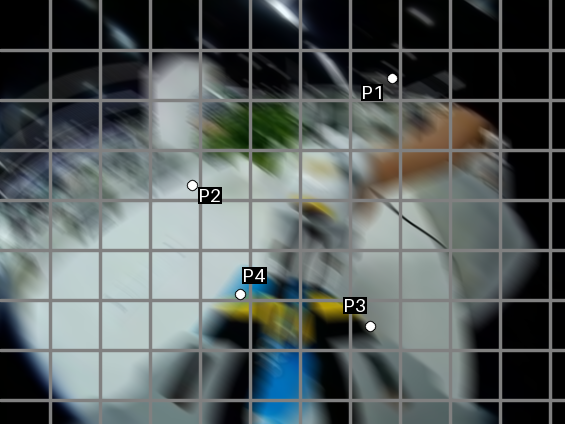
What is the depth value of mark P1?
3596 mm
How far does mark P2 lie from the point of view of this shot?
818 mm
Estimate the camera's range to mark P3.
200 mm
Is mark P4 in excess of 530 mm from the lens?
No
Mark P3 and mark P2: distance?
885 mm
